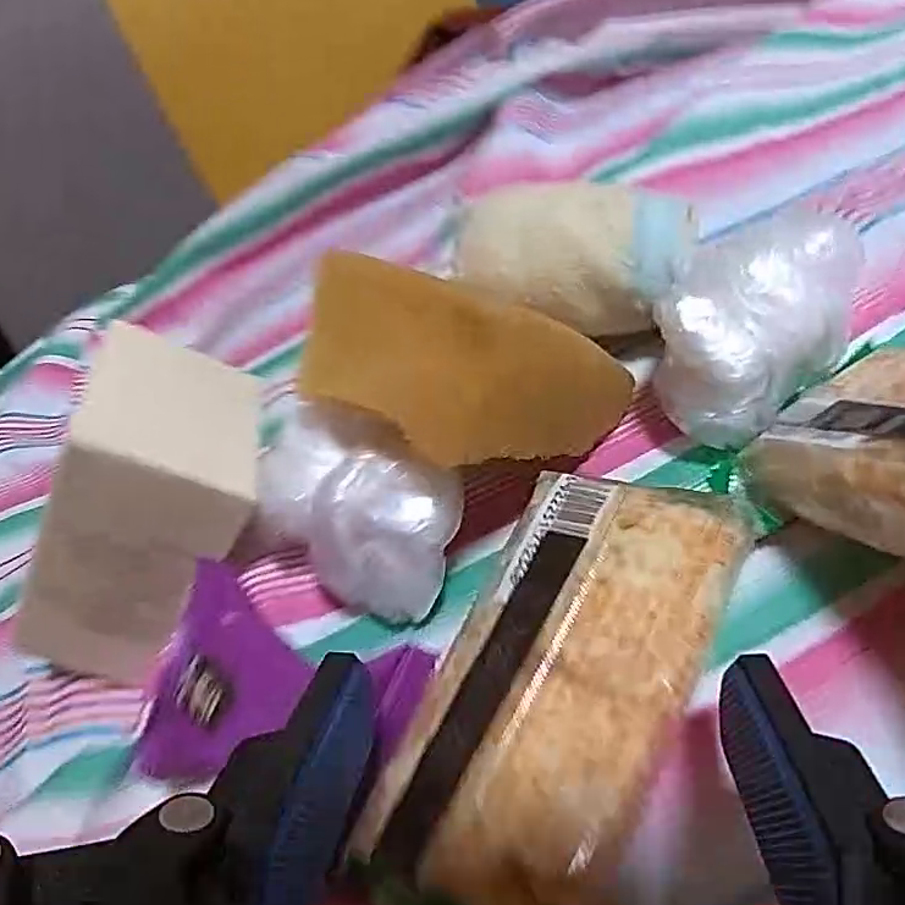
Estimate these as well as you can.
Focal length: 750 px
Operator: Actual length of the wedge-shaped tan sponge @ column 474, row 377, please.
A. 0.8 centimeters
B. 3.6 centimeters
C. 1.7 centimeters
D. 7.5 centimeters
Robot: D
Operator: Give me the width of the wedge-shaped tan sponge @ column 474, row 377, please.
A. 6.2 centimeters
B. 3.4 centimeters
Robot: B
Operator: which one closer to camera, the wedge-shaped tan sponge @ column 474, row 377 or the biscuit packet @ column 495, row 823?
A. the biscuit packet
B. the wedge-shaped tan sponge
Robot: A
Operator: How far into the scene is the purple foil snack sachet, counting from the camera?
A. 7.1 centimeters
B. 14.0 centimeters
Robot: B
